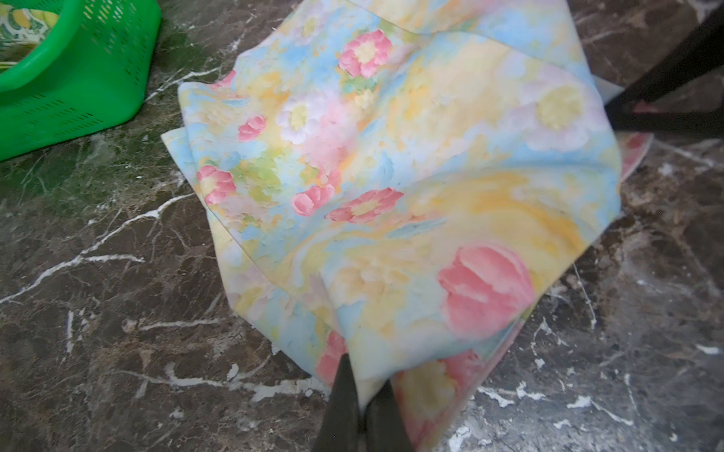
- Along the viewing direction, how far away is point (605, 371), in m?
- 0.148 m
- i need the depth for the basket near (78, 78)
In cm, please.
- 24.8 cm
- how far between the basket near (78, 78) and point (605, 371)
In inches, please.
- 19.0 in
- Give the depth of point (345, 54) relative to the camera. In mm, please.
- 237 mm
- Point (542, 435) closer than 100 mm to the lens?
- no
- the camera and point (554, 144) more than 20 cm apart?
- no
